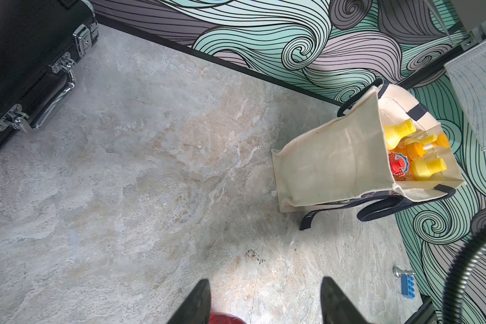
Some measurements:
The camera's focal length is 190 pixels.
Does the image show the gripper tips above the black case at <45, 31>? No.
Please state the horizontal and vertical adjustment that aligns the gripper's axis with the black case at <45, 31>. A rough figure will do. The move is 29 cm to the left and 13 cm up.
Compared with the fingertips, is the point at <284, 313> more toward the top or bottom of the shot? The point at <284, 313> is closer to the bottom edge than the fingertips.
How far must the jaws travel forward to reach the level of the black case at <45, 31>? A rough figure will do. 24 cm.
